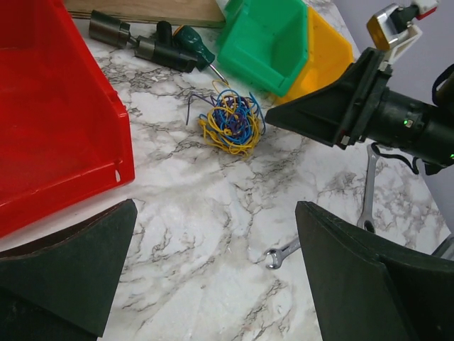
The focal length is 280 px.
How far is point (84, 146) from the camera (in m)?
0.265
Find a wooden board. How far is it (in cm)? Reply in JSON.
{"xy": [189, 12], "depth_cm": 40.4}
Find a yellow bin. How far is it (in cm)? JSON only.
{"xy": [330, 51], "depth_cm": 53.4}
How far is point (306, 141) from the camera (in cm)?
47.0
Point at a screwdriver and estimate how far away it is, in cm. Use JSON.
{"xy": [186, 37], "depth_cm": 35.8}
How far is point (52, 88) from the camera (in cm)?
26.7
